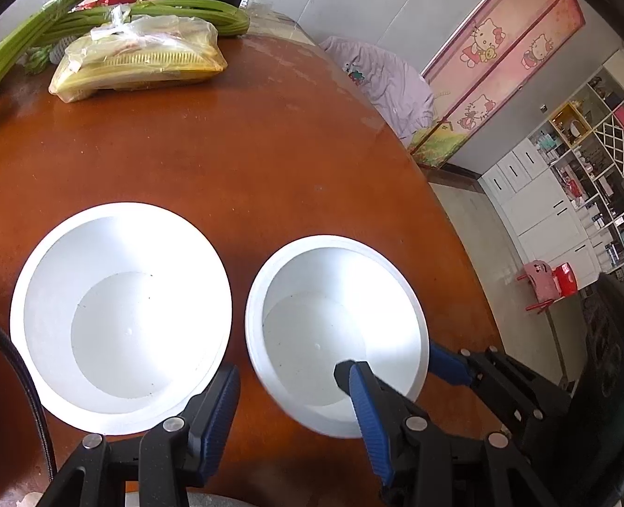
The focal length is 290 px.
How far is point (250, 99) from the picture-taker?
30.7cm

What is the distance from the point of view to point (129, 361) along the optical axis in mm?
124

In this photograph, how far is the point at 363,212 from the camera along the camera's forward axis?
0.898 feet

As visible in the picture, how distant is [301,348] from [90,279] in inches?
5.21

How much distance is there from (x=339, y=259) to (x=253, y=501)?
0.496 ft

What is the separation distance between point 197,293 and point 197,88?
0.932ft

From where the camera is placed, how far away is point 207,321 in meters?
0.115

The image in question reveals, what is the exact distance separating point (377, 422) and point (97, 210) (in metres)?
0.152

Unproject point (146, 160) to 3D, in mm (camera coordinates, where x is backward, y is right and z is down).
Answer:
(-203, -136, -83)

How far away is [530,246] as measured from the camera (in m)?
2.188

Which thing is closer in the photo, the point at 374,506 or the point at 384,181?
the point at 374,506

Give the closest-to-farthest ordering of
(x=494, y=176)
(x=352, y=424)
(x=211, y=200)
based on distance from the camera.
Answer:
(x=352, y=424) → (x=211, y=200) → (x=494, y=176)

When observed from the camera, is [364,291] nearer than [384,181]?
Yes

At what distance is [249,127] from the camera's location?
0.902 feet

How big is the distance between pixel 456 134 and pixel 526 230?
124.7cm

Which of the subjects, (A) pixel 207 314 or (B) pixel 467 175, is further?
(B) pixel 467 175

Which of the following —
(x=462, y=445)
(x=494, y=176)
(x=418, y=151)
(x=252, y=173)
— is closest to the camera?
(x=462, y=445)

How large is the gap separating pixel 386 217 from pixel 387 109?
1058 mm

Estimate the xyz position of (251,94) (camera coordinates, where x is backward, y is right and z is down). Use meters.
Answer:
(-0.316, -0.072, -0.204)

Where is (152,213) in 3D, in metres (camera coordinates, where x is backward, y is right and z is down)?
(-0.125, -0.077, -0.022)

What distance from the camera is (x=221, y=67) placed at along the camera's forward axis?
27.1 cm

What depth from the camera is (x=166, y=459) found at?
0.052 metres

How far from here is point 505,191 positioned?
2354 mm
